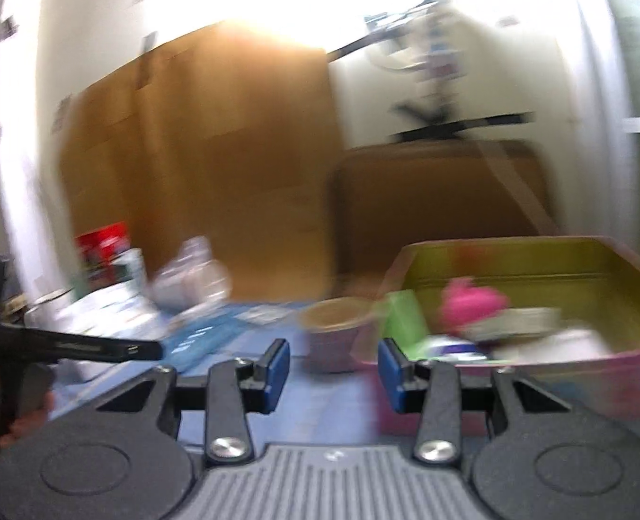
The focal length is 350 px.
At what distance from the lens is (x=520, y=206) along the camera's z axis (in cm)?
44.9

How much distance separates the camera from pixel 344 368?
338 millimetres

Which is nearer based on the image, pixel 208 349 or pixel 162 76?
pixel 208 349

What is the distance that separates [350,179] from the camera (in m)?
0.54

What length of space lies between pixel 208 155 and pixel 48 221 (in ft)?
2.10

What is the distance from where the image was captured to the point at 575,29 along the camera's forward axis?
0.36 metres

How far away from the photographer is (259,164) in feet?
1.95

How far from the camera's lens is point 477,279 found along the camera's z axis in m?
0.47

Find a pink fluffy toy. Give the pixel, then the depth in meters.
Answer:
(471,301), 0.329 meters

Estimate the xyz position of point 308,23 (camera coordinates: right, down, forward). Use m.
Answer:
(-0.023, -0.398, 0.496)

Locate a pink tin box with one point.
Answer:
[624,385]

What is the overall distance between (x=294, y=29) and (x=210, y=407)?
60.7 cm

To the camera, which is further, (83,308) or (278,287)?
(278,287)

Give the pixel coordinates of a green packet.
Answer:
(404, 321)

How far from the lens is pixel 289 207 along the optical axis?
1.980ft

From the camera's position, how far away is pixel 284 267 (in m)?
0.64

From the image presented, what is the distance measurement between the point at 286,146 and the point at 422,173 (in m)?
0.23

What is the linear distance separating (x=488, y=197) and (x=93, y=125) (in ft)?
2.77

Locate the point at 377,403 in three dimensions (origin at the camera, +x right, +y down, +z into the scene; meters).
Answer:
(0.042, 0.107, 0.244)

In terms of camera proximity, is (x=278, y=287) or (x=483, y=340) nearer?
(x=483, y=340)
